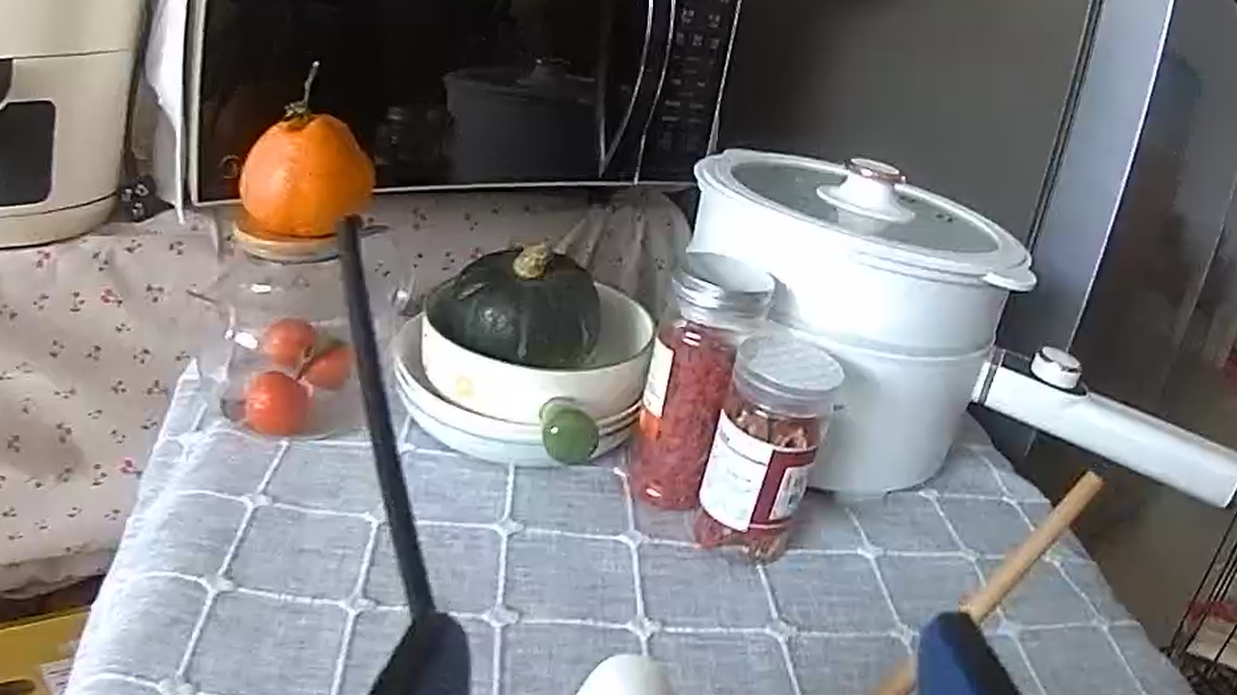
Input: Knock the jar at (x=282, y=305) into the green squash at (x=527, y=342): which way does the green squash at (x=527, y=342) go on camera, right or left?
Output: right
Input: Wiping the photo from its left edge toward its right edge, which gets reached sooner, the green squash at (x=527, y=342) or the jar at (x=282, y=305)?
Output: the jar
